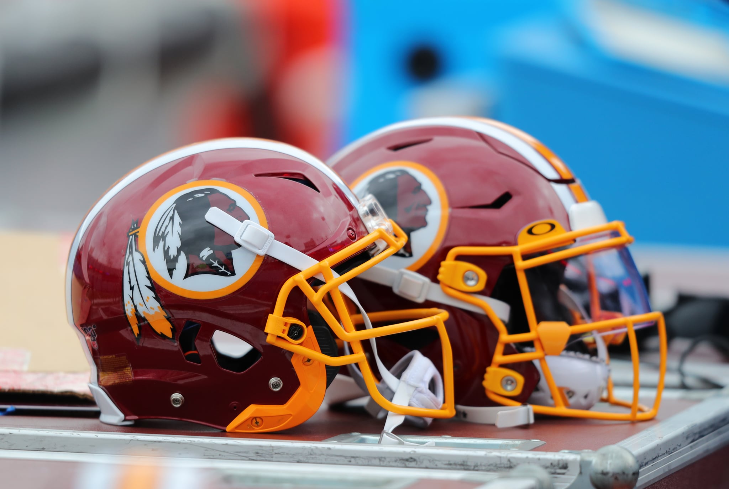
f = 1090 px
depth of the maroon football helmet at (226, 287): 82.9 centimetres.
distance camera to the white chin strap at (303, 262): 83.6 centimetres.
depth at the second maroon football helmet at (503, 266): 92.9 centimetres.
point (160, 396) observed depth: 85.6 centimetres.
